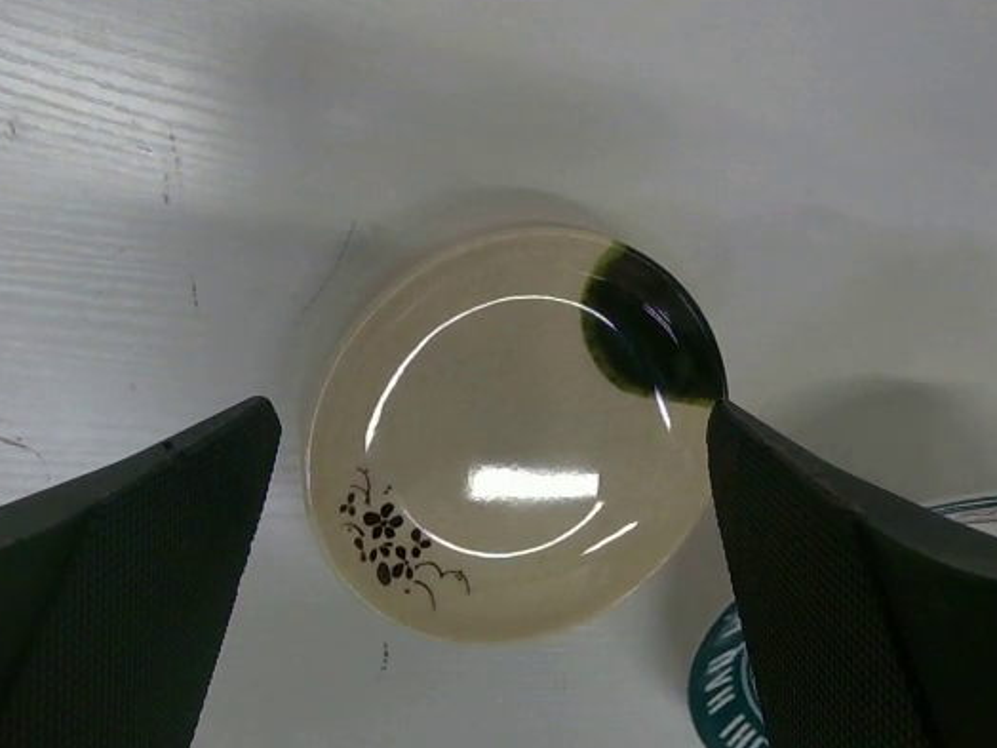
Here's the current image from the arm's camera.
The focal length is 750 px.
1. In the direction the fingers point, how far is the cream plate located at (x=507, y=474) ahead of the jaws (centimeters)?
Roughly 4.6 cm ahead of the tips.
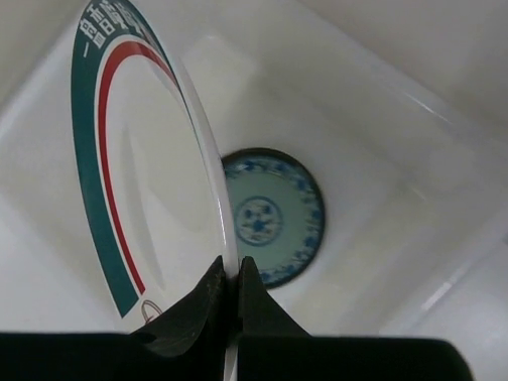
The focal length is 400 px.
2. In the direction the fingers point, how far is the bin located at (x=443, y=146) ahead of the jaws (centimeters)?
Roughly 15.9 cm ahead of the tips.
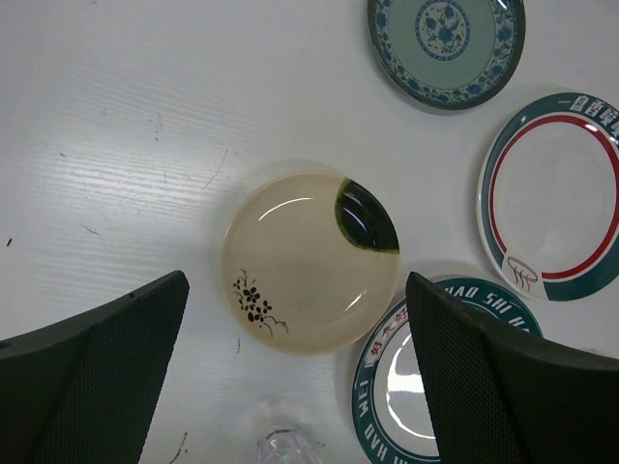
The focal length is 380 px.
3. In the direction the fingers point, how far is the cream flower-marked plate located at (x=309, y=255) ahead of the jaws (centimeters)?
Roughly 10.7 cm ahead of the tips.
